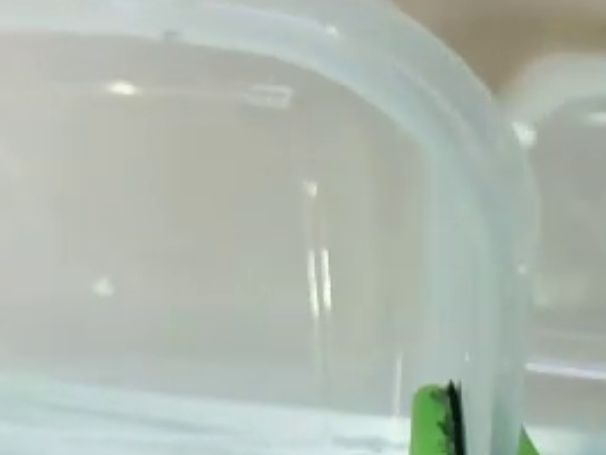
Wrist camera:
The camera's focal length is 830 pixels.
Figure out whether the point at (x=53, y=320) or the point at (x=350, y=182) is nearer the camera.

The point at (x=350, y=182)

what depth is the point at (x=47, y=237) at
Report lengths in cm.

37 cm

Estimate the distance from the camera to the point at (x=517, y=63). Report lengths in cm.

33 cm

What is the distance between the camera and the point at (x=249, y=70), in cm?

33 cm

